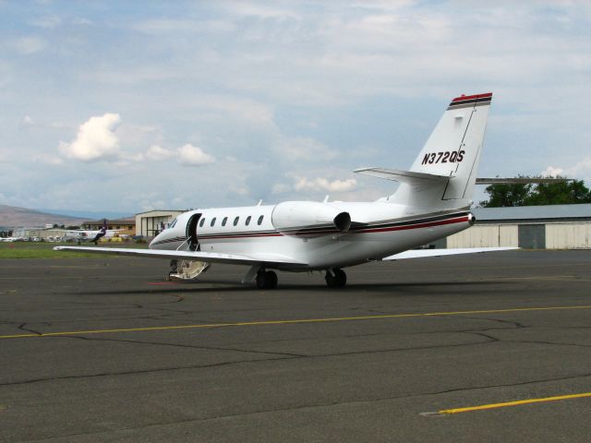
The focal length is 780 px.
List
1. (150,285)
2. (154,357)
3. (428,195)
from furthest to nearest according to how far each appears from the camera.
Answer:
(150,285) > (428,195) > (154,357)

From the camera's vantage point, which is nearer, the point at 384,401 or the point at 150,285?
the point at 384,401

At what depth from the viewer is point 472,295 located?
23047 millimetres

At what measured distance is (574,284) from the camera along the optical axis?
92.1ft

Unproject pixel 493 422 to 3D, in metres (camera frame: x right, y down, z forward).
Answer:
(1.85, 1.87, 7.32)

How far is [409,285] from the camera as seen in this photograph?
28.1 metres

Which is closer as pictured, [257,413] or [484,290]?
[257,413]

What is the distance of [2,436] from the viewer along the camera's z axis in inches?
274

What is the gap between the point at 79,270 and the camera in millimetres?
41156

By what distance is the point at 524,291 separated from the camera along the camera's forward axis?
25.0 m

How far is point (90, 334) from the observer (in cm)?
1394

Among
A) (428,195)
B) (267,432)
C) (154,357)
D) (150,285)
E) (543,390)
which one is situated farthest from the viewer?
(150,285)

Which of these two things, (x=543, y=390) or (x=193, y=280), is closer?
(x=543, y=390)

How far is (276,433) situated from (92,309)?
42.1ft

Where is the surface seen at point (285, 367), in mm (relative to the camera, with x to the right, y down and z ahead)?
(-128, 1935, 10375)

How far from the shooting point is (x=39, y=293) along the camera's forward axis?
24250 mm

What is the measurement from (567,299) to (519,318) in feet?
19.2

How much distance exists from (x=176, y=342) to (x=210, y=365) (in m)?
2.35

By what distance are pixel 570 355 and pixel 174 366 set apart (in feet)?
18.3

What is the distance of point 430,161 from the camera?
2364 cm

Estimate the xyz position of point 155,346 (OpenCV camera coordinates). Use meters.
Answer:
(-2.22, 1.98, 12.45)

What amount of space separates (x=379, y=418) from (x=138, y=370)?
12.9ft

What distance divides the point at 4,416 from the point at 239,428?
93.6 inches
